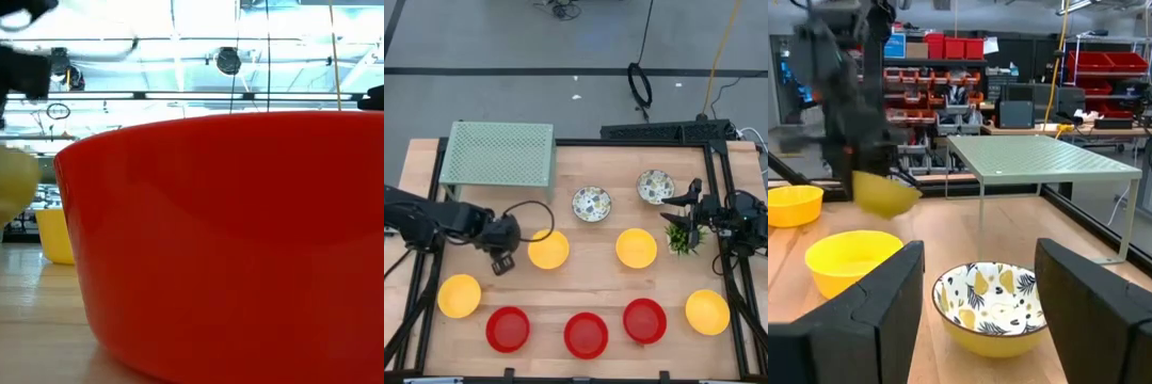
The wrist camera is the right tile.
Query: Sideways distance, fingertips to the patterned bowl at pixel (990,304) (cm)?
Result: right 4.0 centimetres
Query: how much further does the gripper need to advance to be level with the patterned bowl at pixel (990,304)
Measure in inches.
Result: around 8.2 inches
